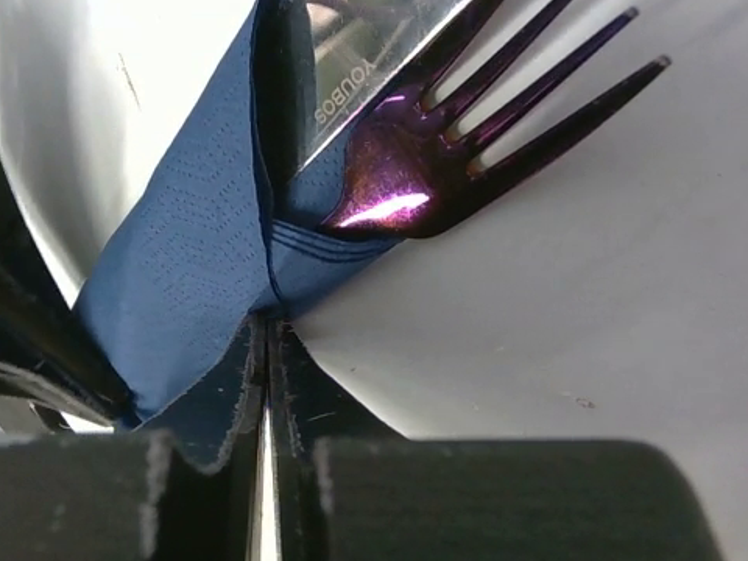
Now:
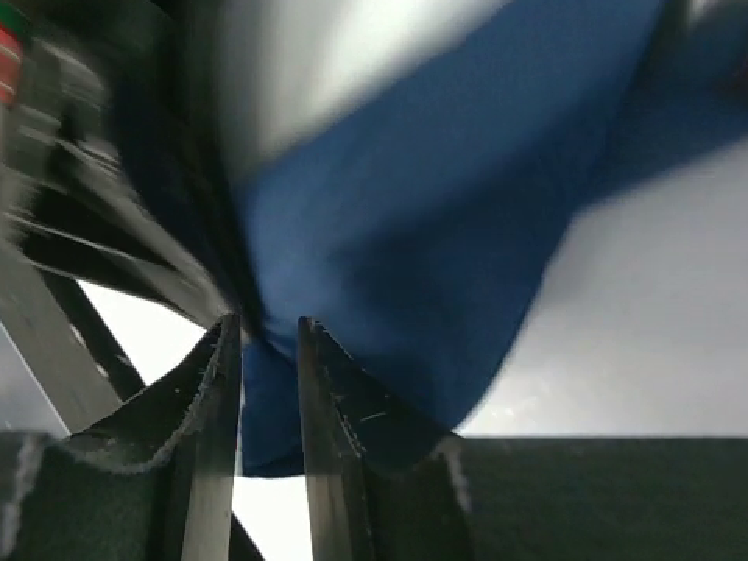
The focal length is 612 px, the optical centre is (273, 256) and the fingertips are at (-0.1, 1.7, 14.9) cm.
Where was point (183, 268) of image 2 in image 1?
[25, 378]
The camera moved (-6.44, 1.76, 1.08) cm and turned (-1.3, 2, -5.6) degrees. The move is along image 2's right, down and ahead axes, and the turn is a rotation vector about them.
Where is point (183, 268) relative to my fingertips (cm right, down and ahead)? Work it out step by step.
Match in image 1: (25, 378)
Lens distortion: small
With the camera's turn undone = (25, 378) rotated by (1.3, -2, 5.6) degrees = (-9, 339)
Parallax in x = -9 − 183 = -192 px
Pixels from centre = -9 − 273 = -282 px
Depth = (focal length × move right − pixels from centre × move ahead) / parallax = (612 × (-6.44) − (-282) × 1.08) / (-192) = (-3941.28 − (-304.56)) / (-192) = -3636.72 / (-192) = 18.9 cm
Right of the camera = (x − centre x) × depth / focal length = (183 − 273) × 18.9 / 612 = -2.8 cm
Down from the camera = (y − centre y) × depth / focal length = (268 − 256) × 18.9 / 612 = 0.4 cm
Offset = (right, down, depth) − fingertips = (-2.8, 0.4, 18.9) − (-0.1, 1.7, 14.9) = (-2.7, -1.3, 4.0) cm
If I closed now, would that point be between the fingertips? no
